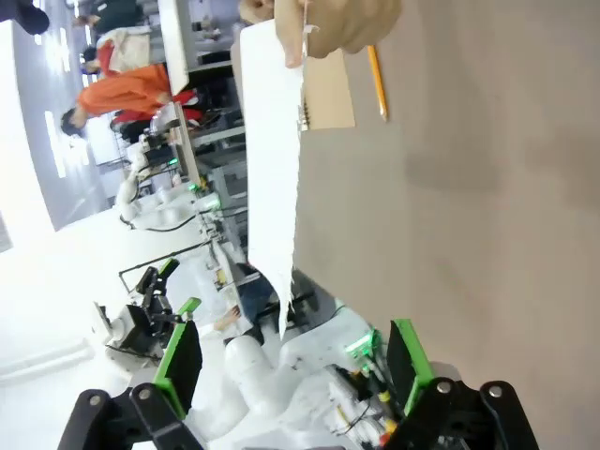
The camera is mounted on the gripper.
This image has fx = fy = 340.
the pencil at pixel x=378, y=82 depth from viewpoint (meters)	0.37
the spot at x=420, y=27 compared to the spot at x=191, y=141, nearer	spot at x=420, y=27
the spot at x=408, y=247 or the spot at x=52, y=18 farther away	spot at x=52, y=18
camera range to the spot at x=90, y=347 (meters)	3.94
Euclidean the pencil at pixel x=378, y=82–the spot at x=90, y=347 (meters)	4.99
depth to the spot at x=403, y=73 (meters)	0.34
